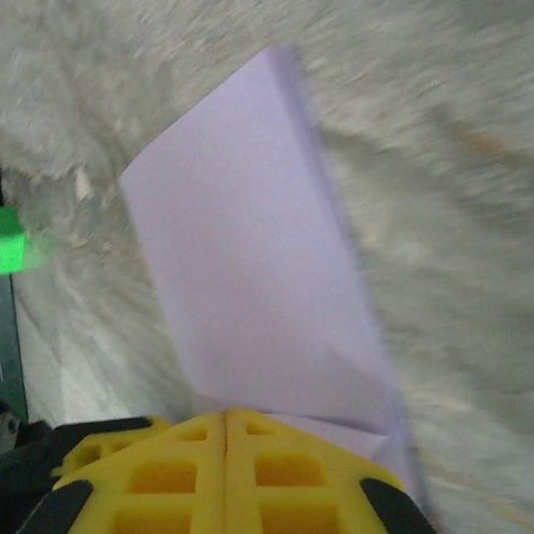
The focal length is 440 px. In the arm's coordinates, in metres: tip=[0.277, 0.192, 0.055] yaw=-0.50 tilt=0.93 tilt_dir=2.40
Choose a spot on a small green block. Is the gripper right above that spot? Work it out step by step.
Small green block: at (3, 238)
Going straight down, the gripper lands at: (344, 373)
Error right in the picture: about -0.305 m
Error up in the picture: about -0.001 m
Picture right, in the arm's axes = (cos(yaw), sin(yaw)) = (cos(-0.50), sin(-0.50)) = (0.878, -0.479)
Picture up, in the arm's axes = (-sin(yaw), cos(yaw)) = (0.479, 0.878)
Move = error right * picture right + error up * picture up = -0.305 * (0.878, -0.479) + (-0.001) * (0.479, 0.878) = (-0.268, 0.145) m
New position = tip + move = (0.277, 0.192) + (-0.268, 0.145) = (0.009, 0.337) m
Length of the move = sqrt((-0.268)^2 + 0.145^2) = 0.305 m
Lined up (within 0.02 m)? 0.305 >= 0.02, so no
